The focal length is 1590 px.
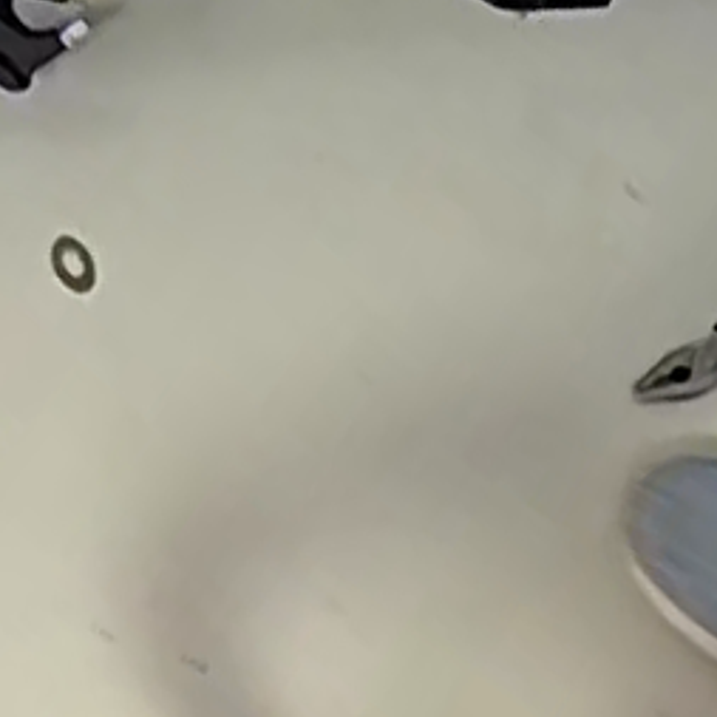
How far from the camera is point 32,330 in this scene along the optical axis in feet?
2.900

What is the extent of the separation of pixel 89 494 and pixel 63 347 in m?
0.082

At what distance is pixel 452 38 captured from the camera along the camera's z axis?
853 millimetres

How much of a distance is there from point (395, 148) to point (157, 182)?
132 mm

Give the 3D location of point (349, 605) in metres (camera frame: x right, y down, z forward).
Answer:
(-0.004, 0.129, 0.833)

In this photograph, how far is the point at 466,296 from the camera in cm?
85.4

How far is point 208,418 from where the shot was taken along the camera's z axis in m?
0.867

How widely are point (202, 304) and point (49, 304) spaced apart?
0.083 m

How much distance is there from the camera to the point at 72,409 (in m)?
0.875

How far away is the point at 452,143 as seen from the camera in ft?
2.812

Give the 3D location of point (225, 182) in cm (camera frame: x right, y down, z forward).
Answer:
(-7.2, -9.6, 88.3)

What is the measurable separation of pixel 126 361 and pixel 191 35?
0.599ft

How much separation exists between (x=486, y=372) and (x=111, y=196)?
0.227m

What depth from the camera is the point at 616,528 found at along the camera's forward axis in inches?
32.45

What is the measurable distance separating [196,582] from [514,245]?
245mm

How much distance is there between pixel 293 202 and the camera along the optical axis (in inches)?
34.48

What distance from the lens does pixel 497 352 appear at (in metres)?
0.849

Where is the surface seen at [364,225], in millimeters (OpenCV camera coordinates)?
(3, -72, 867)
